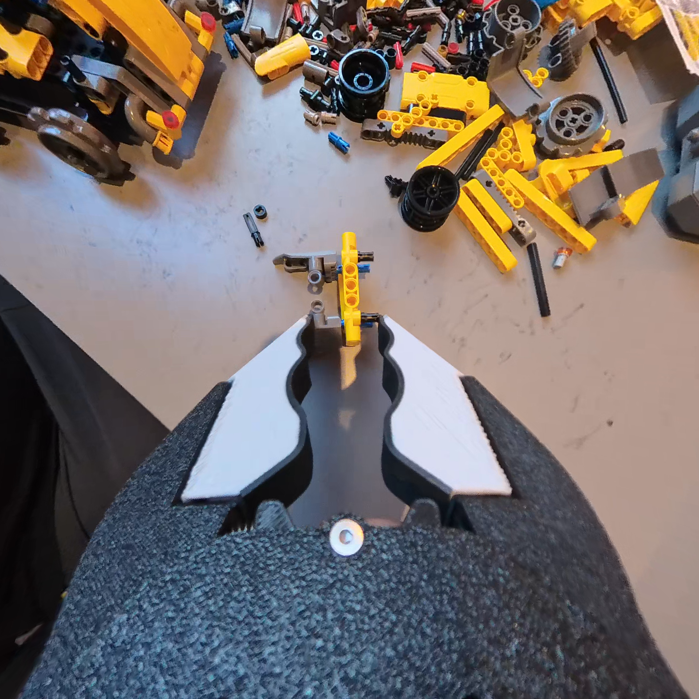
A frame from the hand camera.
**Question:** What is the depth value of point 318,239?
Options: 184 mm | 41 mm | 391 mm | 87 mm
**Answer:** 184 mm

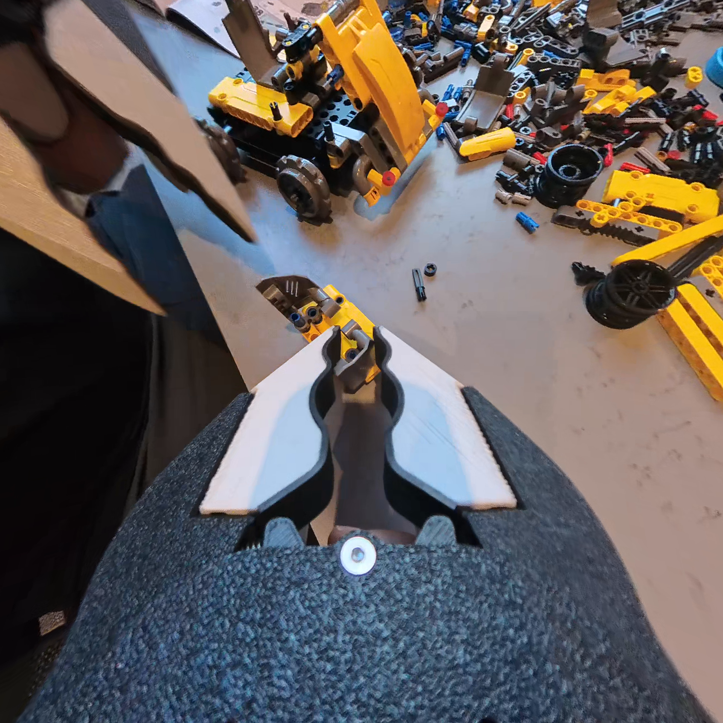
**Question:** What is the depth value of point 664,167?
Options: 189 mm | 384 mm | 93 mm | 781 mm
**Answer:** 189 mm

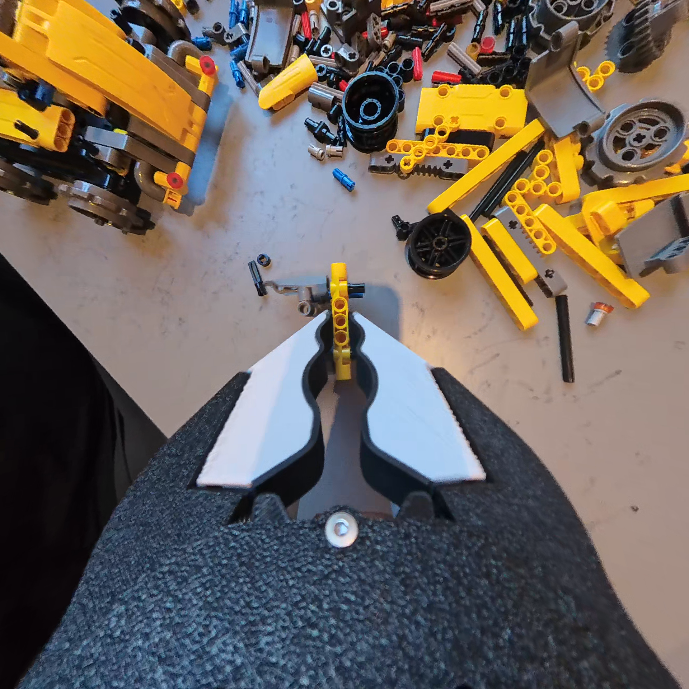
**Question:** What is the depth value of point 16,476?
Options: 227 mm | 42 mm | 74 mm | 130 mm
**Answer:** 227 mm

